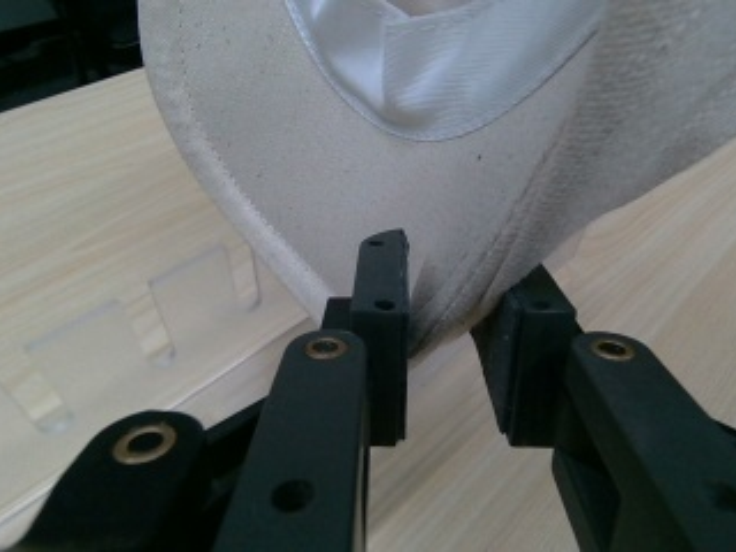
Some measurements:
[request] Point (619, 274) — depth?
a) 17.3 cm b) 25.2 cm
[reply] b) 25.2 cm
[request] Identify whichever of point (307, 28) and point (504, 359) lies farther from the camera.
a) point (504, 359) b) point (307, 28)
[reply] b) point (307, 28)
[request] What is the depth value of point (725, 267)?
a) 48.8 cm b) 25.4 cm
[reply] b) 25.4 cm
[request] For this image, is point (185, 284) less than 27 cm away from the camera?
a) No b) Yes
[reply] b) Yes
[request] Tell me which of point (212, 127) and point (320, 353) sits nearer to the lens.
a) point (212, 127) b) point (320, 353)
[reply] b) point (320, 353)
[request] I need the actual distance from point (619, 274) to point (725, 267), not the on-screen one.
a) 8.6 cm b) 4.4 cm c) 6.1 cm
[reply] c) 6.1 cm
